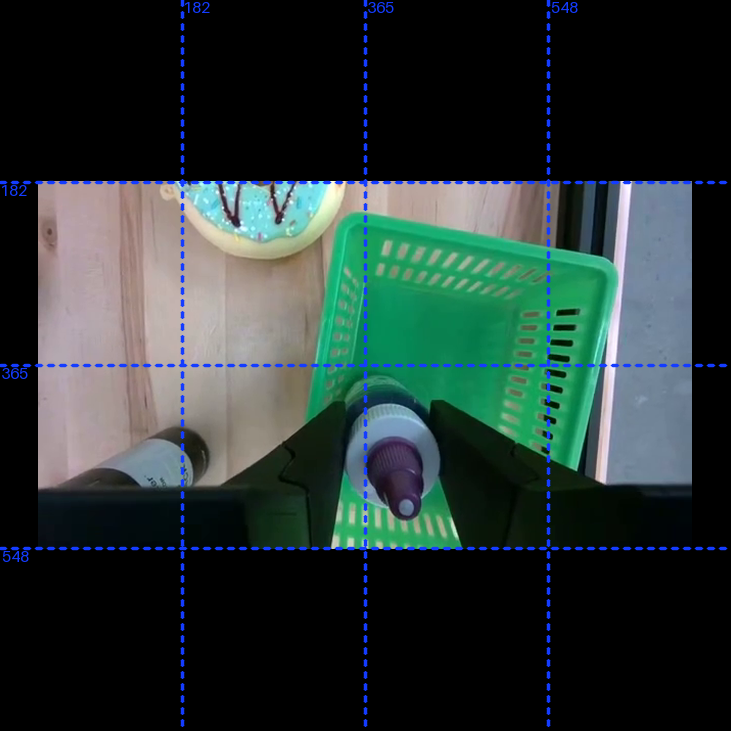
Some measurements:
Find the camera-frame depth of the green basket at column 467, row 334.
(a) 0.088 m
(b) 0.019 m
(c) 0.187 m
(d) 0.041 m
c
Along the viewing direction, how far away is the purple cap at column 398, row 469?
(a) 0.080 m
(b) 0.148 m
a
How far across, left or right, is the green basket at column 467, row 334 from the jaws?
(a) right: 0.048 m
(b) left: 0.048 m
a
